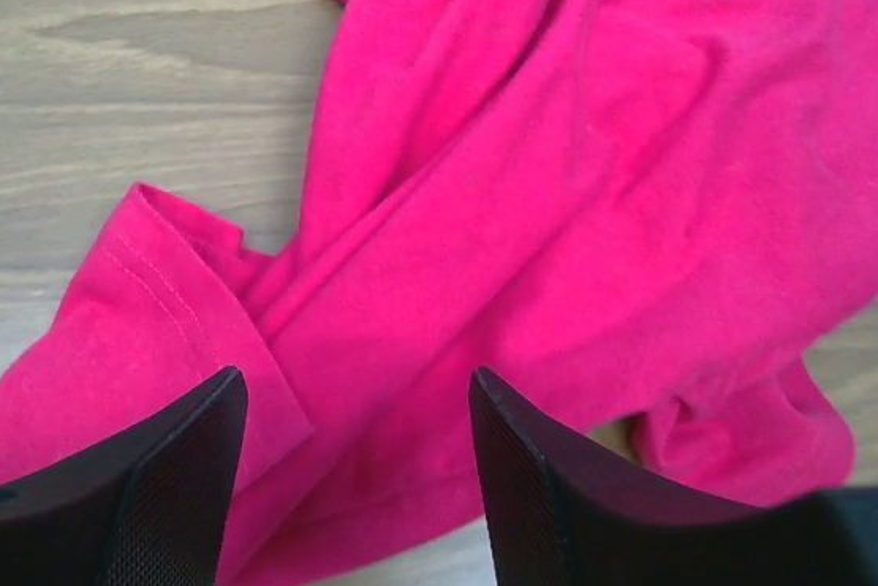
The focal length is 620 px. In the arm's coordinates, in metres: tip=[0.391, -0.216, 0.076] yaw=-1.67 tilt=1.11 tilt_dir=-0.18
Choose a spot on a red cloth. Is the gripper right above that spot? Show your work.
Red cloth: pixel (595, 151)
Going straight down, the gripper lands at: (343, 392)
Error right in the image ≈ 0.090 m
Error up in the image ≈ 0.086 m
Image right, in the arm's axes = (cos(yaw), sin(yaw)) = (cos(-1.67), sin(-1.67)) = (-0.099, -0.995)
Image up, in the arm's axes = (-sin(yaw), cos(yaw)) = (0.995, -0.099)
Move = error right * image right + error up * image up = 0.090 * (-0.099, -0.995) + 0.086 * (0.995, -0.099) = (0.077, -0.098) m
Goal = tip + move = (0.391, -0.216) + (0.077, -0.098) = (0.468, -0.314) m
Length of the move = sqrt(0.077^2 + (-0.098)^2) = 0.125 m
Lined up (within 0.02 m)? 0.125 >= 0.02, so no
